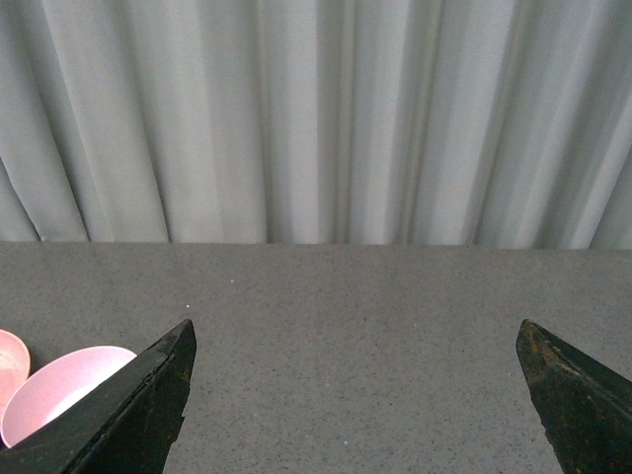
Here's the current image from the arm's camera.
where's the bowl at pixel [62, 382] from the tool tip, lateral vertical and depth
Left 27.3 cm, then down 26.1 cm, then forward 20.1 cm

